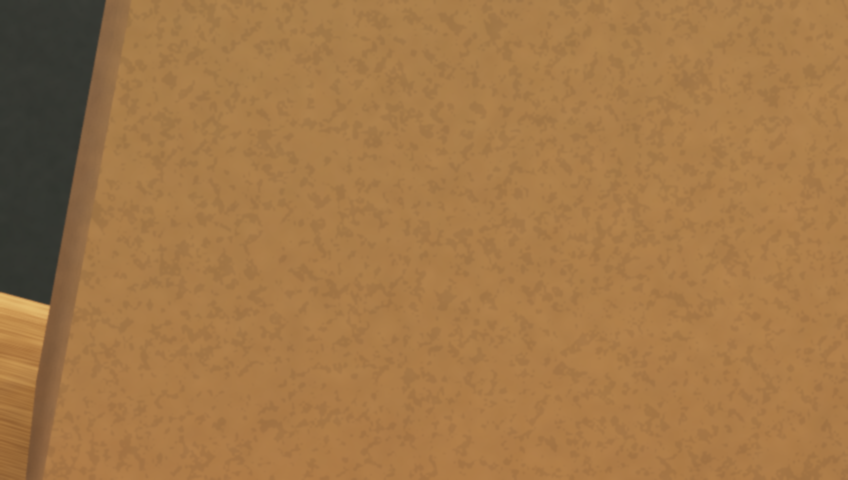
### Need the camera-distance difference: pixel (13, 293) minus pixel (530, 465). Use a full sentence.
Relative to pixel (530, 465), pixel (13, 293) is further back by 2.529 metres.

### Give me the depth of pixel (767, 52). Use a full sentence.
Pixel (767, 52) has a depth from the camera of 0.588 metres.

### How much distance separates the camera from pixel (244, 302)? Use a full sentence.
The distance from the camera to pixel (244, 302) is 0.580 metres.

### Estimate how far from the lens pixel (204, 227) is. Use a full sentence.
The distance from the camera to pixel (204, 227) is 0.577 metres.

